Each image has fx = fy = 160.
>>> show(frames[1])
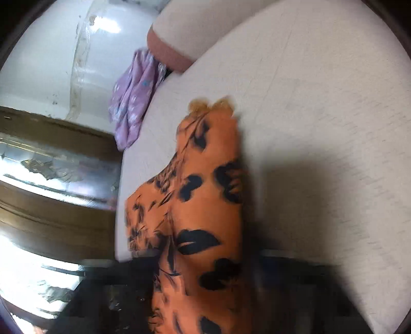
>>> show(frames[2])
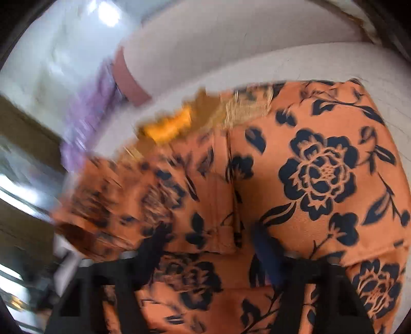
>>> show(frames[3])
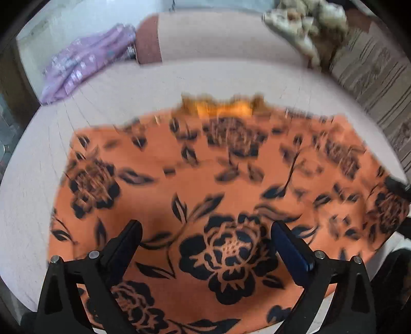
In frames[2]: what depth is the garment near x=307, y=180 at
0.111 metres

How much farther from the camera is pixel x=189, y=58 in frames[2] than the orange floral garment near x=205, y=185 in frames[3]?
0.125 metres

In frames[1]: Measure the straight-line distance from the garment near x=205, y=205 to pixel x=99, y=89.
1.135 metres

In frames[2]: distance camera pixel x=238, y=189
0.141 metres

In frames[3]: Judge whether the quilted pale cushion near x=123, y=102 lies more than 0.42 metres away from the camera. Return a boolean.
false

